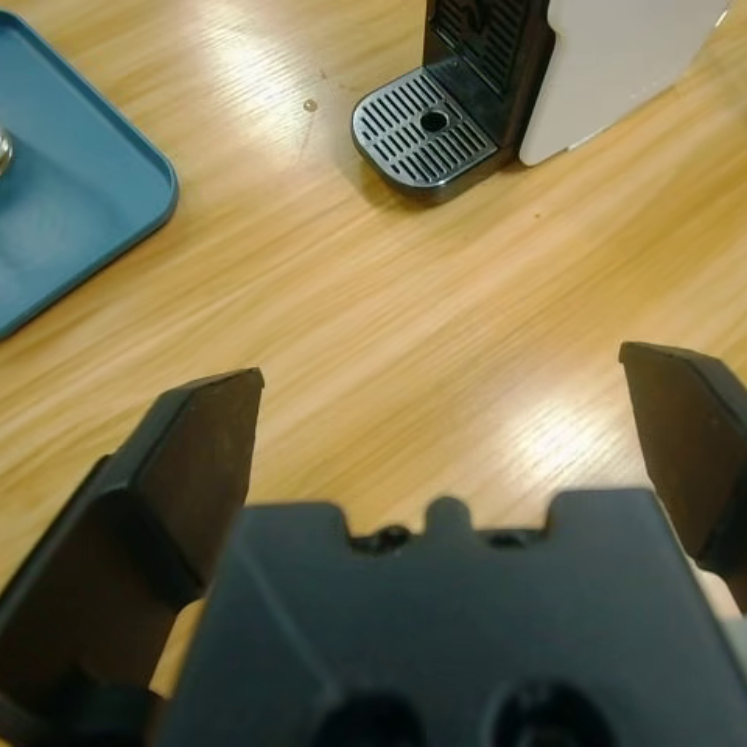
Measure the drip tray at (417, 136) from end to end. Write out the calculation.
Actual span ≈ 8.2 cm
Opposite edges: (375, 91), (456, 178)
Span in pixels = √((456 − 375)² + (178 − 91)²) = 119 px
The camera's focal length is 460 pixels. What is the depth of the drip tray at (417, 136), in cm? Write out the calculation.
Distance = focal length × actual span / span in pixels = 460 × 8.2 / 119 = 31.7 cm
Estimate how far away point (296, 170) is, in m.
0.32
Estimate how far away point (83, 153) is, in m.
0.30
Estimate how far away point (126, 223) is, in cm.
29.0
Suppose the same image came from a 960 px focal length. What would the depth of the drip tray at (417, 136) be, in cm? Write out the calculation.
Distance = focal length × actual span / span in pixels = 960 × 8.2 / 119 = 66.2 cm
